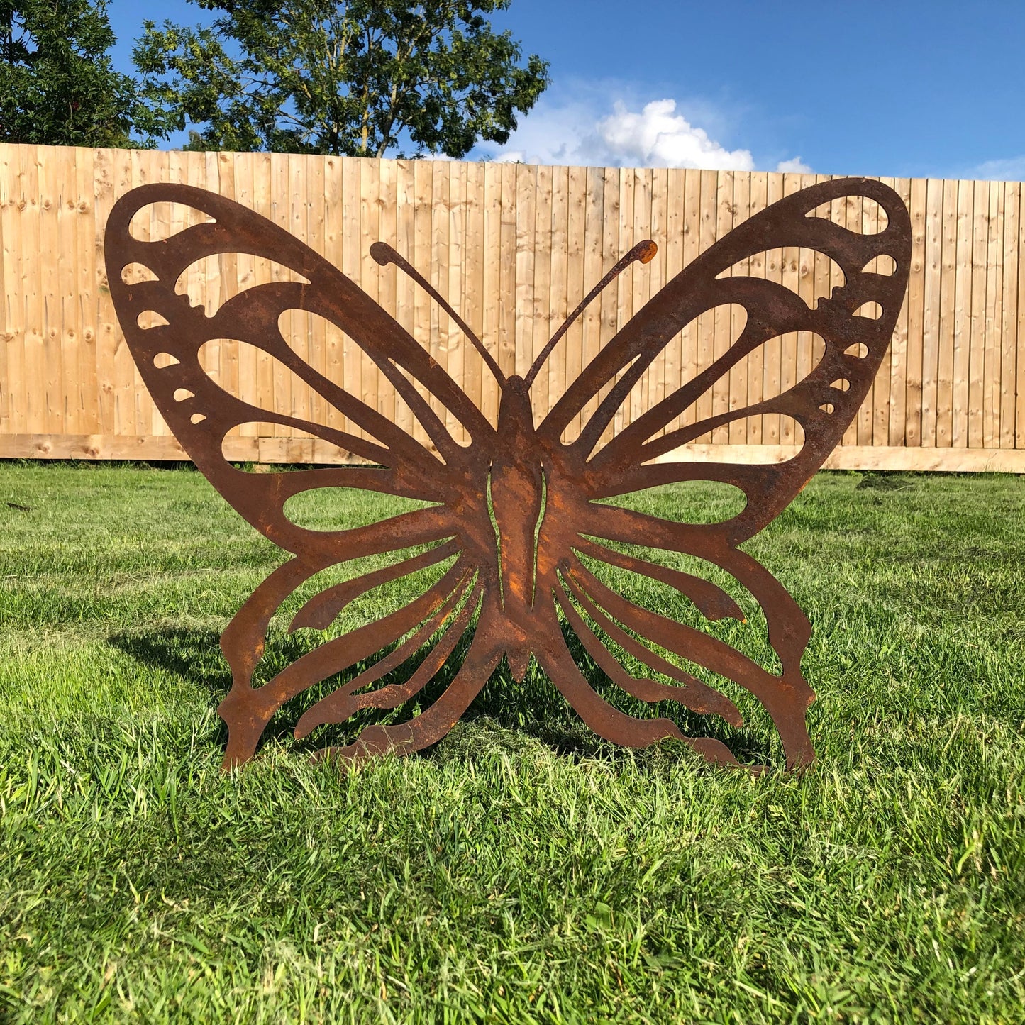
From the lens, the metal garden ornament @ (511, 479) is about 111.1 centimetres away.
